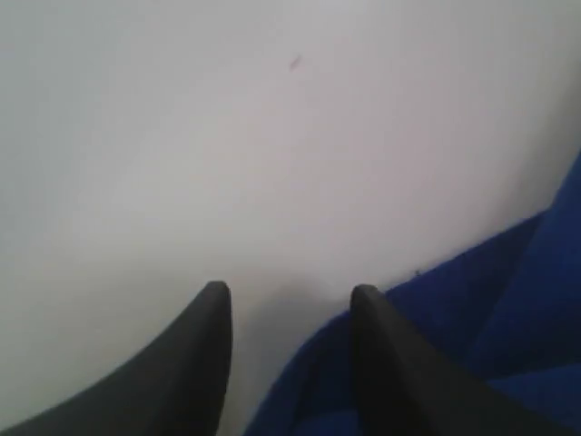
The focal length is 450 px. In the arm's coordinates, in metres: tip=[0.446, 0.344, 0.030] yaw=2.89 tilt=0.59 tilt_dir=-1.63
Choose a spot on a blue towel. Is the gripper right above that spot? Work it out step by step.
Blue towel: at (472, 337)
Going straight down, the gripper lands at: (292, 316)
Error right in the picture ≈ 0.052 m
Error up in the picture ≈ -0.004 m
Picture right, in the arm's axes = (cos(yaw), sin(yaw)) = (cos(2.89), sin(2.89)) = (-0.969, 0.249)
Picture up, in the arm's axes = (-sin(yaw), cos(yaw)) = (-0.249, -0.969)
Move = error right × picture right + error up × picture up = 0.052 × (-0.969, 0.249) + (-0.004) × (-0.249, -0.969) = (-0.049, 0.017) m
Goal = tip + move = (0.446, 0.344) + (-0.049, 0.017) = (0.397, 0.361) m
Length of the move = √((-0.049)² + 0.017²) = 0.052 m
Lined up (within 0.02 m)? 0.052 ≥ 0.02, so no
